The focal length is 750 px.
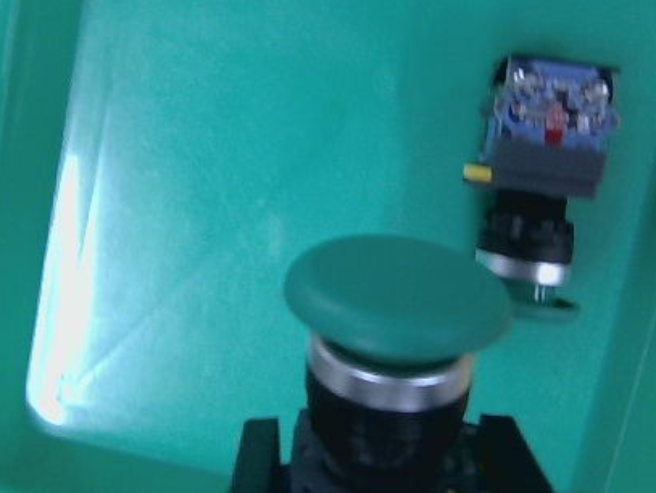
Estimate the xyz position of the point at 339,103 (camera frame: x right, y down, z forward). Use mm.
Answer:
(4, -47, 247)

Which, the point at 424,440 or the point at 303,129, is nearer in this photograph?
the point at 424,440

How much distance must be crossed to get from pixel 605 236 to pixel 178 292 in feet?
0.484

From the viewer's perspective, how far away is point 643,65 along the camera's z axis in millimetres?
242

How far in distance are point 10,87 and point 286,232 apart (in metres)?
0.100

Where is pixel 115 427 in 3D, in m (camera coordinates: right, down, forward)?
(-0.077, 0.065, 0.275)

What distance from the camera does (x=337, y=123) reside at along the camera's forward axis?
248 millimetres

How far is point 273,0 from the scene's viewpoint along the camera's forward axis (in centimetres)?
24.1

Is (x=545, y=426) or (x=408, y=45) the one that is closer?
(x=408, y=45)

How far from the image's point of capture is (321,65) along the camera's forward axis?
0.244 meters

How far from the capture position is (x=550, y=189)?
0.730 ft

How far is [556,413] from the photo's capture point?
268 millimetres

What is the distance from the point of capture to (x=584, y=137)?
0.719 feet

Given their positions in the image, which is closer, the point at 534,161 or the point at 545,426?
the point at 534,161

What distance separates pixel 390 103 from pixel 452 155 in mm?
27

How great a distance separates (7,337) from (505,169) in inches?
6.90

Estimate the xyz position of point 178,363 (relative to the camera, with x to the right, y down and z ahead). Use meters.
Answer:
(-0.053, 0.041, 0.269)

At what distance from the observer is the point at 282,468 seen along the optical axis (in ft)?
0.441

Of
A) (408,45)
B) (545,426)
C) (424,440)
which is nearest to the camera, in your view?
(424,440)

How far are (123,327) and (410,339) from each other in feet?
0.560

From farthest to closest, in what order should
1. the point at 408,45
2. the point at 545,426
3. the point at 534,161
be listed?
the point at 545,426
the point at 408,45
the point at 534,161

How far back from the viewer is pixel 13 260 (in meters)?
0.252

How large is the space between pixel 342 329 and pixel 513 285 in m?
0.126
